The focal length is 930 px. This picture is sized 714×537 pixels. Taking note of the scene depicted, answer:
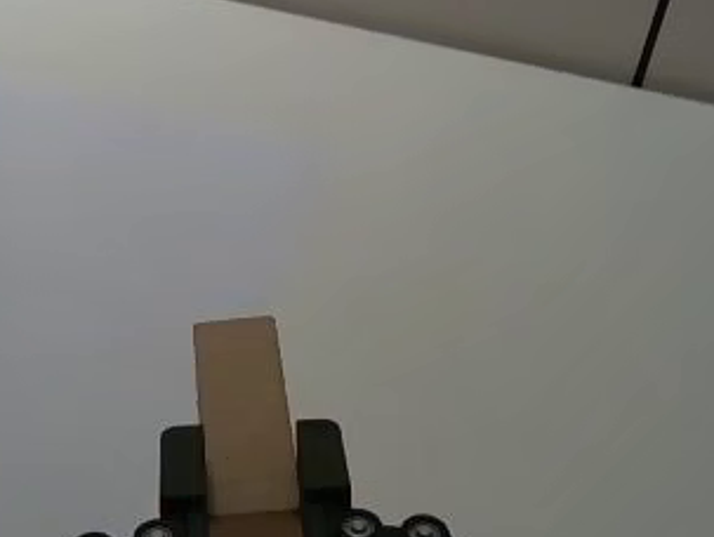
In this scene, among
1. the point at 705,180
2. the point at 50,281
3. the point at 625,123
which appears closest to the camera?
the point at 50,281

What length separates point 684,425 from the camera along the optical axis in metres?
0.31

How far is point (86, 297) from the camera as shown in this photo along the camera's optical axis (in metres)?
0.31

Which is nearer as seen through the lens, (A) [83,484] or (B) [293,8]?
(A) [83,484]

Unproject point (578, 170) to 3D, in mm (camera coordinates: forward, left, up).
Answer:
(409, -93, 42)

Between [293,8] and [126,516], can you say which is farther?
[293,8]

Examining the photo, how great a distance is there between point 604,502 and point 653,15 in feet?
0.85

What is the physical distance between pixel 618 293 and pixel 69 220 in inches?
8.02

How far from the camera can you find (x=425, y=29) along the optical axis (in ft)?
1.59

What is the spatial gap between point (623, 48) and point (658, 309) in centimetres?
16.7

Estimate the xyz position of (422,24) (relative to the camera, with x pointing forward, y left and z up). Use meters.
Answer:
(0.483, -0.033, 0.127)

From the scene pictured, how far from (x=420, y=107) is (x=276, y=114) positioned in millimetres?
67

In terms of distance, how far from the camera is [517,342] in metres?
0.33

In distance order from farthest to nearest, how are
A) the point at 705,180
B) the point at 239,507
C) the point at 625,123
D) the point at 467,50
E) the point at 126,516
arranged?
the point at 467,50, the point at 625,123, the point at 705,180, the point at 126,516, the point at 239,507

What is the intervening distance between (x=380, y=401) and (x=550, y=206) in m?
0.13

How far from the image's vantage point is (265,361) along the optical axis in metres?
0.18

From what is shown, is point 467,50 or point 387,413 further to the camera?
point 467,50

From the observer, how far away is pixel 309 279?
33.5 cm

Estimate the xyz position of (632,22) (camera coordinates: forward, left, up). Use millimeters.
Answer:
(452, -128, 117)

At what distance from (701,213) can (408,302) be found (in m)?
0.14

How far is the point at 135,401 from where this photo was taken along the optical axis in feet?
0.92

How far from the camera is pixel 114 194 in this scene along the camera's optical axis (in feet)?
1.17

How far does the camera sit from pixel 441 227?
0.37 meters
